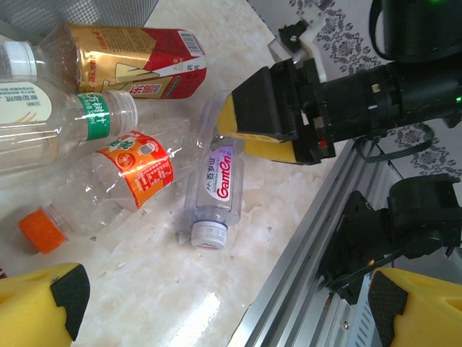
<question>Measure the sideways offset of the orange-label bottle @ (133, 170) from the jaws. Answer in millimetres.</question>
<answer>Just about 72 millimetres left.</answer>
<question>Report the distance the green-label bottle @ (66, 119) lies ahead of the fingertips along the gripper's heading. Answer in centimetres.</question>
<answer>It's 13.6 centimetres.</answer>
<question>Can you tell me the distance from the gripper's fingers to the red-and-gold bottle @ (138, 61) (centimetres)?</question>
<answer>approx 23.1 centimetres</answer>
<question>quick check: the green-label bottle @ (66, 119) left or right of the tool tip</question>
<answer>Confirmed: left.</answer>
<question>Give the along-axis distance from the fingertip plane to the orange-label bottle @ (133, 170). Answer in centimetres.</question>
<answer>About 12.7 centimetres, forward only.</answer>
